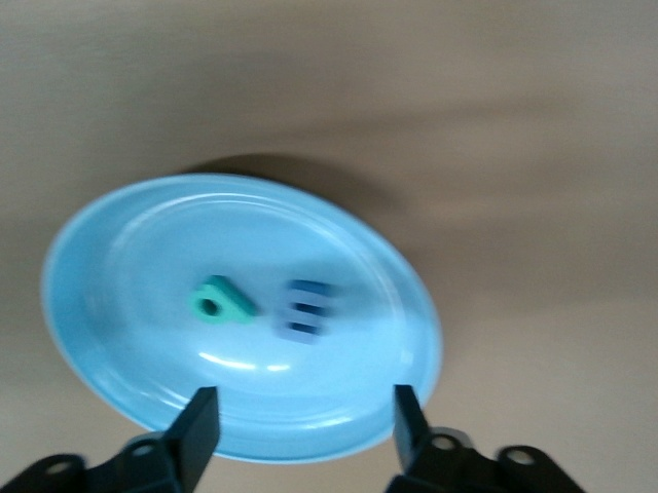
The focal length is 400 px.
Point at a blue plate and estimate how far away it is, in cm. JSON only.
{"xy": [306, 387], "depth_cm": 24.4}
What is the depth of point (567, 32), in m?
0.139
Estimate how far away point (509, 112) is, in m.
0.155
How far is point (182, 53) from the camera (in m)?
0.152
